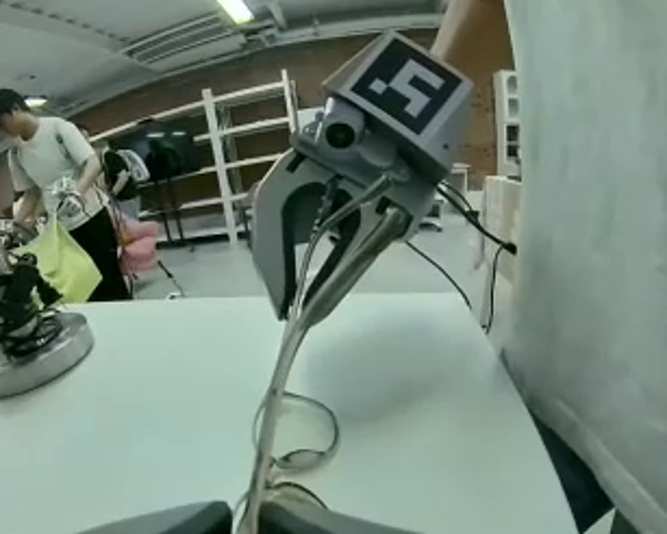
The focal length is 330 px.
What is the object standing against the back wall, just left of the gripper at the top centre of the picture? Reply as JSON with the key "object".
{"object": "shelving unit"}
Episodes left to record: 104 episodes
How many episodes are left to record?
104 episodes
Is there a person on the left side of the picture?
Yes, a person with dark hair is standing on the left.
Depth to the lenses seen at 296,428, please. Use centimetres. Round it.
20 cm
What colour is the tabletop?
White
